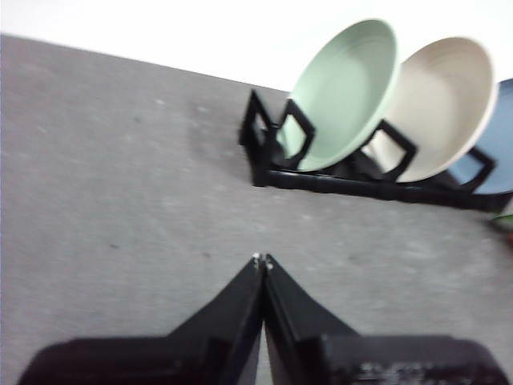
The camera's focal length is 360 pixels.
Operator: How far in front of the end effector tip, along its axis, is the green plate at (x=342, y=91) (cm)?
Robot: About 38 centimeters.
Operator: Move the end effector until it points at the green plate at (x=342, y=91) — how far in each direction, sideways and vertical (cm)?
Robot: 10 centimeters to the right and 3 centimeters up.
